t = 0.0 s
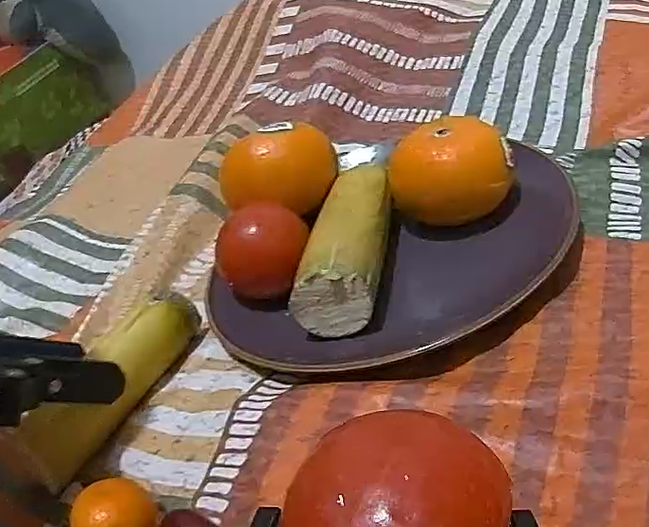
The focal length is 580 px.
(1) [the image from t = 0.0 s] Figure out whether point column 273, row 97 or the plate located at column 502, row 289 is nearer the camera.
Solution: the plate located at column 502, row 289
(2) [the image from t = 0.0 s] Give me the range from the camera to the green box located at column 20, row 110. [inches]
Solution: ~54.0 in
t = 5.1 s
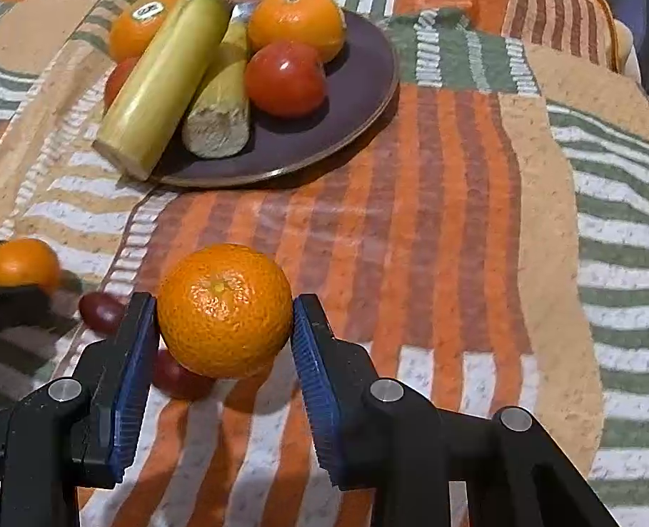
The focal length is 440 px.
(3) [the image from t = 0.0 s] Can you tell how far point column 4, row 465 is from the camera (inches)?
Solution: ~9.9 in
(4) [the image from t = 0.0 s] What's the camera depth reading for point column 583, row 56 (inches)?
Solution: ~15.4 in
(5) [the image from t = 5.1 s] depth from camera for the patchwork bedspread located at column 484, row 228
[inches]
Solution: ~7.9 in
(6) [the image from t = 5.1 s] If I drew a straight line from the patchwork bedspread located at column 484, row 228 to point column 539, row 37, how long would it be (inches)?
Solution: ~10.3 in
